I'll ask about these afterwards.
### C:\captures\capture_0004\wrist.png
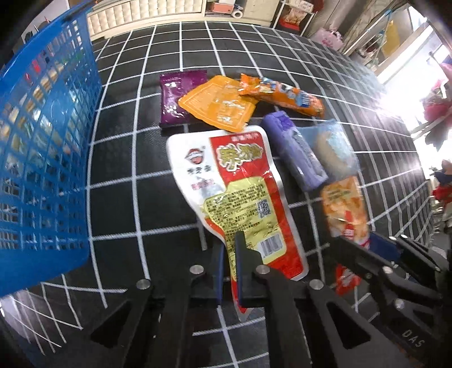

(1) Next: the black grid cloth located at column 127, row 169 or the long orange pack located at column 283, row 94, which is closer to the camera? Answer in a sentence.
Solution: The nearer one is the black grid cloth.
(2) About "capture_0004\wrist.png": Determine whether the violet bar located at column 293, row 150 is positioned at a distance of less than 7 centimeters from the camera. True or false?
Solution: False.
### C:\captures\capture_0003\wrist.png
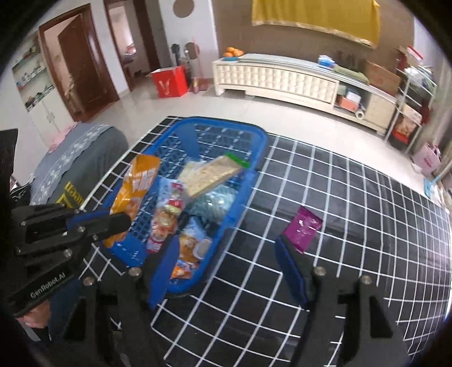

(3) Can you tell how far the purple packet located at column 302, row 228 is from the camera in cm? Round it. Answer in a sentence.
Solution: It's about 28 centimeters away.
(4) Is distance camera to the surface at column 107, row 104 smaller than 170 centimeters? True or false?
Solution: False.
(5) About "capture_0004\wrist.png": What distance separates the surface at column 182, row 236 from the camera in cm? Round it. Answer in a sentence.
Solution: The camera is 13 centimeters from the surface at column 182, row 236.
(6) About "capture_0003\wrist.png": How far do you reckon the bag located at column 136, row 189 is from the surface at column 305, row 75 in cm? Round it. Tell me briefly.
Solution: About 153 centimeters.
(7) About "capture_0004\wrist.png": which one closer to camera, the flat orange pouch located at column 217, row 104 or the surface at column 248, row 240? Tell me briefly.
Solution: Should be the surface at column 248, row 240.
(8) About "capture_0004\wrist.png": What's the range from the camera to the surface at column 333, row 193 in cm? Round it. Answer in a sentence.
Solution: The surface at column 333, row 193 sits about 10 centimeters away.
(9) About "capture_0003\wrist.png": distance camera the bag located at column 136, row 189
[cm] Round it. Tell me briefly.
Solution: Depth: 14 centimeters.
